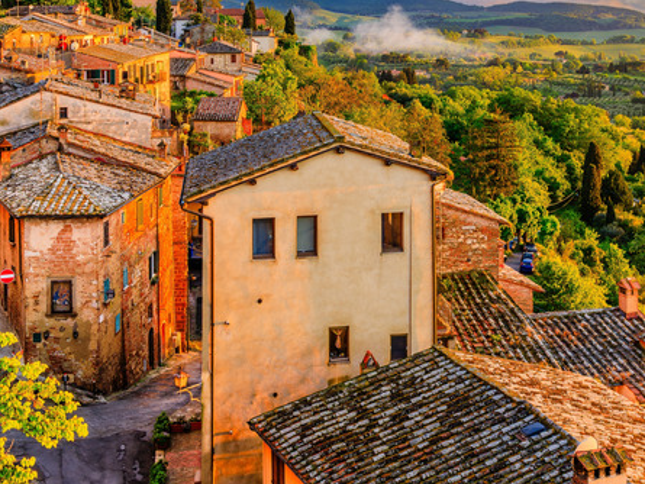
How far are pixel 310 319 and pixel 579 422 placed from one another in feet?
18.5

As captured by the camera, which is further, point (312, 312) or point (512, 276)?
point (512, 276)

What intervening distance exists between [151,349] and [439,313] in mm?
13663

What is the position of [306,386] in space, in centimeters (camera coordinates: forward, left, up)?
(1704, 29, -265)

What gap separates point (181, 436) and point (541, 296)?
21.3 metres

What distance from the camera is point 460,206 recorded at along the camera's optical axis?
24080 mm

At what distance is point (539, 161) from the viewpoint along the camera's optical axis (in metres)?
73.1

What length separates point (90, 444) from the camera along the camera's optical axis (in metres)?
22.3

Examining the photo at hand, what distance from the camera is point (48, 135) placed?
2923 cm

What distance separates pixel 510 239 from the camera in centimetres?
5524

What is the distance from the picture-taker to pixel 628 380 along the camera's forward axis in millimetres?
20016

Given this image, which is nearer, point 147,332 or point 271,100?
point 147,332

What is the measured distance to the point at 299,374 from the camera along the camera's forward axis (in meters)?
17.0

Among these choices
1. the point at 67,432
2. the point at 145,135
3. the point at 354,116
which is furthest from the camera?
the point at 354,116

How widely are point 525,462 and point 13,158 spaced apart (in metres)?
22.0

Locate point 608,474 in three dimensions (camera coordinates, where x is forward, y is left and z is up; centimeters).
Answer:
(983, -308, -251)

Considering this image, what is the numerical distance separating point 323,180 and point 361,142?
3.27ft

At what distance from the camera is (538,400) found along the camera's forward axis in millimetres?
13674

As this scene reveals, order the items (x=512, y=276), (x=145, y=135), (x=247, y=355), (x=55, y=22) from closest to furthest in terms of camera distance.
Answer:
(x=247, y=355) → (x=512, y=276) → (x=145, y=135) → (x=55, y=22)

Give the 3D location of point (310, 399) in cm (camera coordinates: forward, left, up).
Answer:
(1505, 18, -255)

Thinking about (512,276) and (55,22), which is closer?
(512,276)

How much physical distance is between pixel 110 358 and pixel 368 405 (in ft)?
48.7

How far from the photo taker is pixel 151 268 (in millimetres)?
30690
